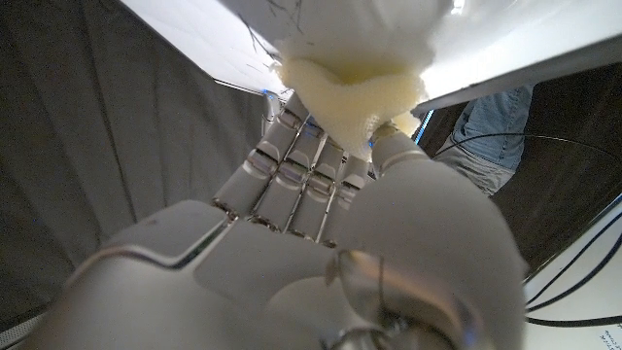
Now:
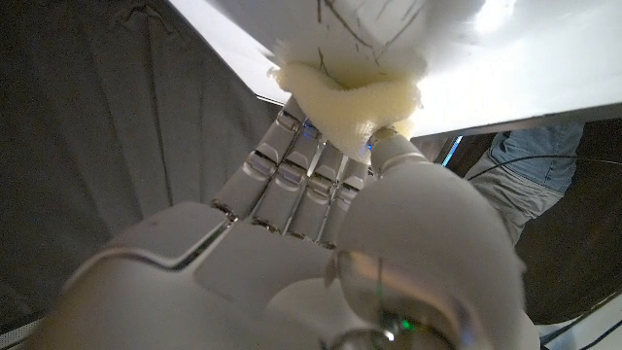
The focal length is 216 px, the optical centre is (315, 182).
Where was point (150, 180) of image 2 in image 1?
[103, 180]
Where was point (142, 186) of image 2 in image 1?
[94, 187]
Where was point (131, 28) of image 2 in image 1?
[59, 5]
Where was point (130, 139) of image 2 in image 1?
[73, 135]
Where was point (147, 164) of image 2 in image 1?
[97, 163]
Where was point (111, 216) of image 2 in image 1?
[58, 224]
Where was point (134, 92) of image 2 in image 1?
[72, 81]
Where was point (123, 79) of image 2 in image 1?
[56, 65]
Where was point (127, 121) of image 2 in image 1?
[67, 114]
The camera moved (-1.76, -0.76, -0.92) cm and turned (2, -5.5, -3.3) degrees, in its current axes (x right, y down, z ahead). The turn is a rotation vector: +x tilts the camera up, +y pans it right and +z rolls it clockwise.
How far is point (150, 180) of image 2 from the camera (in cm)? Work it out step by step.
Same point in image 1: (103, 180)
Lens distortion: small
Without the rotation = (103, 180) rotated by (-2, 5.5, 3.3) degrees = (141, 177)
Parallax in x = 141 - 150 = -9 px, too small to triangulate
Estimated depth ~ 59.1 cm
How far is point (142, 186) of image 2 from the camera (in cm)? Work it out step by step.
Same point in image 1: (94, 187)
Lens distortion: small
Without the rotation = (94, 187) rotated by (-2, 5.5, 3.3) degrees = (133, 183)
Parallax in x = 133 - 142 = -9 px, too small to triangulate
Estimated depth ~ 59.0 cm
